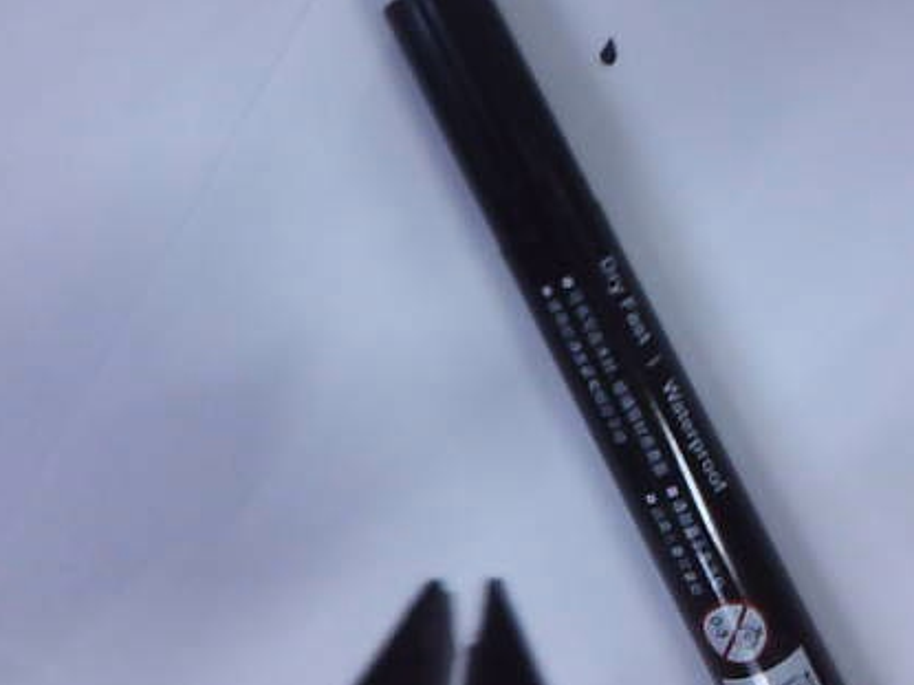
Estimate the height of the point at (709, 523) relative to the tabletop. Around 16 millimetres.
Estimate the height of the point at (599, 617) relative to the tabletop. Around 0 millimetres.
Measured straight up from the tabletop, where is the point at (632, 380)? Around 16 millimetres.
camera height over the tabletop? Around 153 millimetres.
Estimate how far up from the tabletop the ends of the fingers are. Around 61 millimetres.
